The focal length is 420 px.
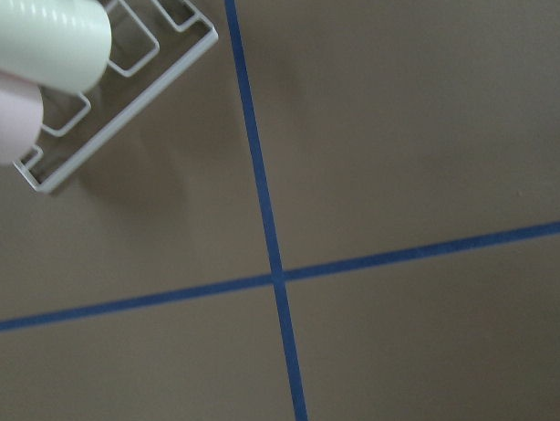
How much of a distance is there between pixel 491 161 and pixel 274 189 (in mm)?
183

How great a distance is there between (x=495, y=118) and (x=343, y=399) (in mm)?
264

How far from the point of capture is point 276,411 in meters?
0.346

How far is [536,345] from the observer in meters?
0.328

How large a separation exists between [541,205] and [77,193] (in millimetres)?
405

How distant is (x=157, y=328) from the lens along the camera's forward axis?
369mm

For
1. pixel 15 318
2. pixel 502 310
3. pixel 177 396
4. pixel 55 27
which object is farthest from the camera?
pixel 15 318

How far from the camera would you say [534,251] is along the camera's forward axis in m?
0.338

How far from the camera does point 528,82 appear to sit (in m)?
0.358

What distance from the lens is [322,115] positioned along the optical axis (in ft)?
1.239

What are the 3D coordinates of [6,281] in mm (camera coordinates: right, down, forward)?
(-256, 67, 394)

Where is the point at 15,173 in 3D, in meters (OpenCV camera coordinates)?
(-0.256, -0.035, 0.410)

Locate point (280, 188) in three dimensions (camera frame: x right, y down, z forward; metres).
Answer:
(0.000, -0.019, 0.373)

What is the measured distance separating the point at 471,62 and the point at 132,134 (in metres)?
0.311

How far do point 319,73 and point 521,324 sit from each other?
267mm

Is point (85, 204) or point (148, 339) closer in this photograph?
point (148, 339)

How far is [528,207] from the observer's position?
0.344m

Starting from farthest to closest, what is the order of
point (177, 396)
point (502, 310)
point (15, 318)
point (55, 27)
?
1. point (15, 318)
2. point (177, 396)
3. point (502, 310)
4. point (55, 27)

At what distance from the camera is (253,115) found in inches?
15.19

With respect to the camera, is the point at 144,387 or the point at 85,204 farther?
the point at 85,204

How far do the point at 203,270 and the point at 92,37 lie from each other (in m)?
0.200

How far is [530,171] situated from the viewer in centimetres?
34.7

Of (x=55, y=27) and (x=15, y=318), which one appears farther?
(x=15, y=318)
